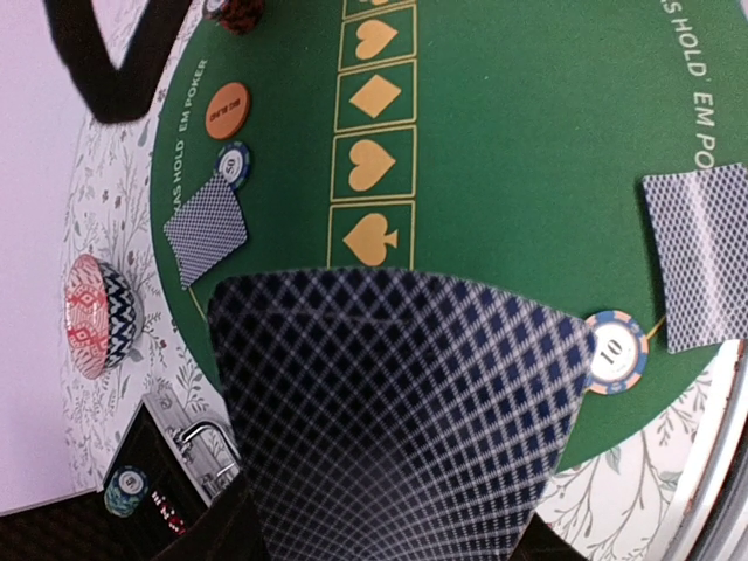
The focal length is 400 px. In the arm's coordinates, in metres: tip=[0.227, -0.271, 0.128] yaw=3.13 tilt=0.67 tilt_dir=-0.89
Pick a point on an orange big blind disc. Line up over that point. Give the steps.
Orange big blind disc: pixel (227, 113)
Where the gripper would land: (372, 476)
Error right in the image ≈ -0.184 m
Error up in the image ≈ 0.191 m
Image right, in the arm's axes = (cos(yaw), sin(yaw)) = (cos(3.13), sin(3.13)) = (-1.000, 0.012)
Image up, in the arm's axes = (-sin(yaw), cos(yaw)) = (-0.012, -1.000)
Move = error right × image right + error up × image up = -0.184 × (-1.000, 0.012) + 0.191 × (-0.012, -1.000) = (0.182, -0.193) m
New position = tip + move = (0.227, -0.271) + (0.182, -0.193) = (0.409, -0.464) m
Distance to move = √(0.182² + (-0.193)²) = 0.265 m
Lined up before moving (within 0.02 m)? 0.265 ≥ 0.02, so no
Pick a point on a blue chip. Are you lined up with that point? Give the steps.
Blue chip: pixel (235, 160)
Where the gripper would land: (372, 476)
Error right in the image ≈ -0.172 m
Error up in the image ≈ 0.148 m
Image right, in the arm's axes = (cos(yaw), sin(yaw)) = (cos(3.13), sin(3.13)) = (-1.000, 0.012)
Image up, in the arm's axes = (-sin(yaw), cos(yaw)) = (-0.012, -1.000)
Move = error right × image right + error up × image up = -0.172 × (-1.000, 0.012) + 0.148 × (-0.012, -1.000) = (0.170, -0.150) m
New position = tip + move = (0.227, -0.271) + (0.170, -0.150) = (0.397, -0.421) m
Distance to move = √(0.170² + (-0.150)²) = 0.227 m
Lined up (within 0.02 m)? 0.227 ≥ 0.02, so no
